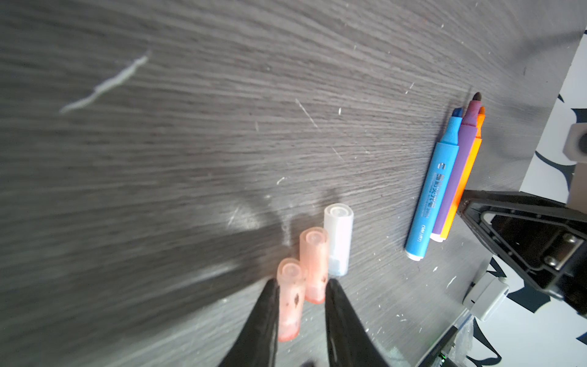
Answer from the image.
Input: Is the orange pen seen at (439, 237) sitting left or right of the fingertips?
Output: Right
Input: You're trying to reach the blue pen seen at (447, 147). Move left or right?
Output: Right
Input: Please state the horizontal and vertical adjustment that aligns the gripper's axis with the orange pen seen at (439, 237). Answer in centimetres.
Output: 13.5 centimetres right and 5.2 centimetres down
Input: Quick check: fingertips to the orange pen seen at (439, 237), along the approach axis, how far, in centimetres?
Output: Approximately 8.9 centimetres
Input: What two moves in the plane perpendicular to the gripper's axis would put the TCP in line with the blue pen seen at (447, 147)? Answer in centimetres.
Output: 11.5 centimetres right and 3.5 centimetres up
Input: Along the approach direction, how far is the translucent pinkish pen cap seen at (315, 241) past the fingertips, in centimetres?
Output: Approximately 1.6 centimetres
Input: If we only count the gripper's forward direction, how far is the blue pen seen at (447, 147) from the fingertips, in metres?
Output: Approximately 0.088 metres
